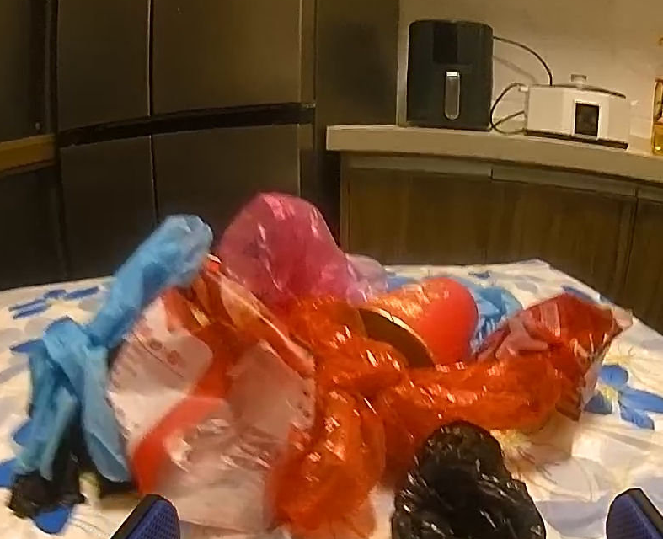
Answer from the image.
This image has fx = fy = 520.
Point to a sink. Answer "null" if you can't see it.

null

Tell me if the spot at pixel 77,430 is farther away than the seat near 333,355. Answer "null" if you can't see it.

null

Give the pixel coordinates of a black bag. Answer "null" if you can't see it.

467,536

